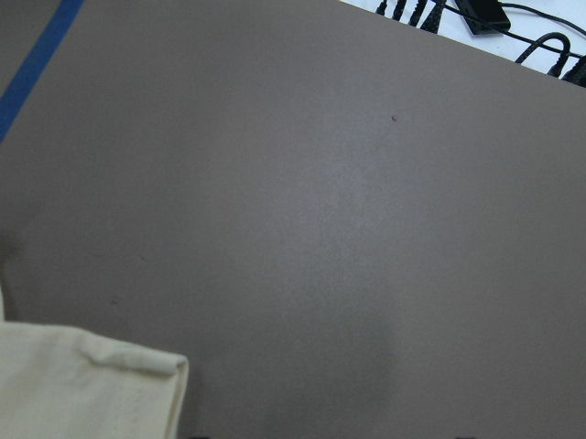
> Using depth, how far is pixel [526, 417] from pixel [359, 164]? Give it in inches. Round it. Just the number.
6
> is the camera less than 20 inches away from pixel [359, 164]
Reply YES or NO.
YES
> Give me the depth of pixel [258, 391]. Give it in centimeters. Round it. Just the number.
17
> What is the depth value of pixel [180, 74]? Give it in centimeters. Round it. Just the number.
22
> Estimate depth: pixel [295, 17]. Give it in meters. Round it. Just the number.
0.26
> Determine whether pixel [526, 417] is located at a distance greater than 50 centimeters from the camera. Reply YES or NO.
NO
